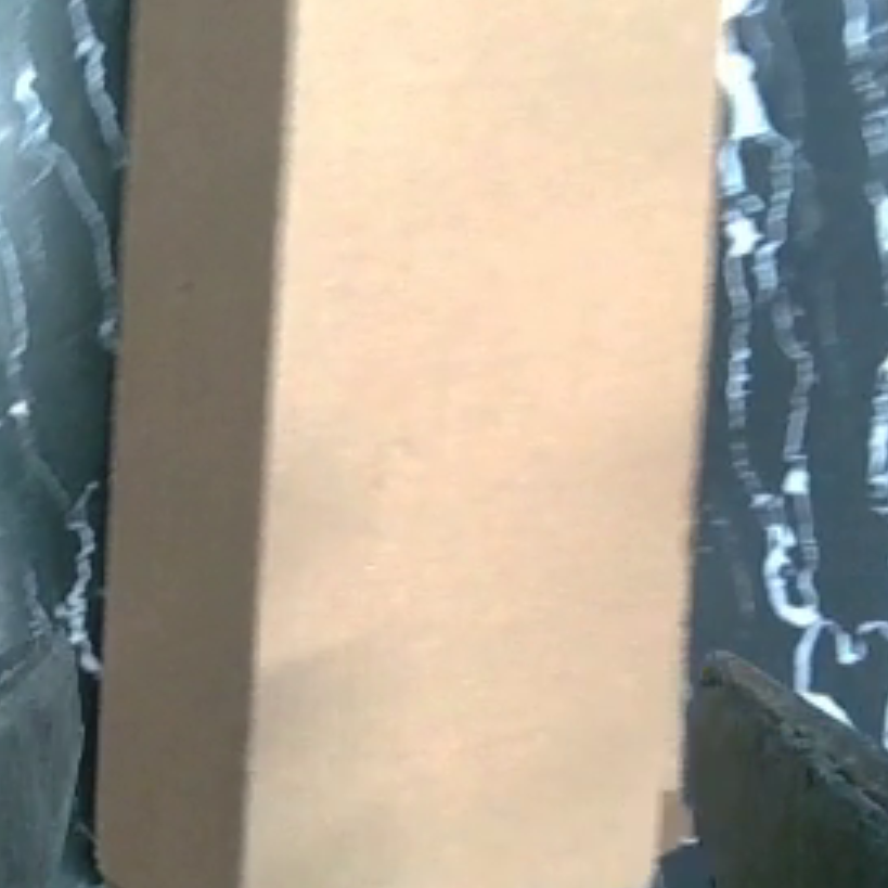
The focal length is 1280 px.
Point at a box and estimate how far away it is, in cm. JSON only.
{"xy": [427, 102], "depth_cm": 19.1}
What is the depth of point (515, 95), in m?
0.201
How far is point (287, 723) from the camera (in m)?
0.189
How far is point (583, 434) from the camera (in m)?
0.218
